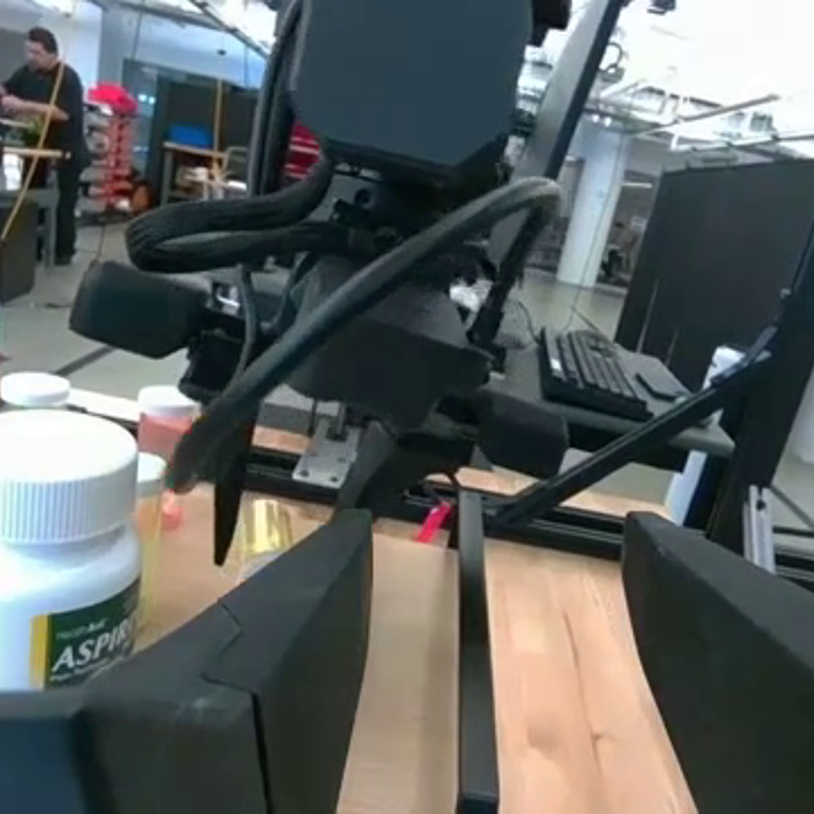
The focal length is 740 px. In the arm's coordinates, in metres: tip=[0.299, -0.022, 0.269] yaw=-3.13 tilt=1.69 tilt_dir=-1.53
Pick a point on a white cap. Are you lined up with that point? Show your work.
White cap: pixel (44, 462)
Where the gripper would land, going straight down: below the picture
Offset right in the picture ~ -0.099 m
Offset up in the picture ~ 0.064 m
Picture right, in the arm's axes = (cos(yaw), sin(yaw)) = (cos(-3.13), sin(-3.13)) = (-1.000, -0.012)
Picture up, in the arm's axes = (-sin(yaw), cos(yaw)) = (0.012, -1.000)
Move = offset right * picture right + offset up * picture up = -0.099 * (-1.000, -0.012) + 0.064 * (0.012, -1.000) = (0.100, -0.063) m
Goal = tip + move = (0.299, -0.022) + (0.100, -0.063) = (0.399, -0.085) m
Length of the move = sqrt(0.100**2 + (-0.063)**2) = 0.118 m
Lined up (within 0.02 m)? 0.118 >= 0.02, so no
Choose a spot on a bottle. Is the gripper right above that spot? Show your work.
Bottle: pixel (37, 546)
Where the gripper would land, going straight down: below the picture
Offset right in the picture ~ -0.096 m
Offset up in the picture ~ 0.060 m
Picture right, in the arm's axes = (cos(yaw), sin(yaw)) = (cos(-3.13), sin(-3.13)) = (-1.000, -0.012)
Picture up, in the arm's axes = (-sin(yaw), cos(yaw)) = (0.012, -1.000)
Move = offset right * picture right + offset up * picture up = -0.096 * (-1.000, -0.012) + 0.060 * (0.012, -1.000) = (0.097, -0.059) m
Goal = tip + move = (0.299, -0.022) + (0.097, -0.059) = (0.396, -0.081) m
Length of the move = sqrt(0.097**2 + (-0.059)**2) = 0.114 m
Lined up (within 0.02 m)? 0.114 >= 0.02, so no
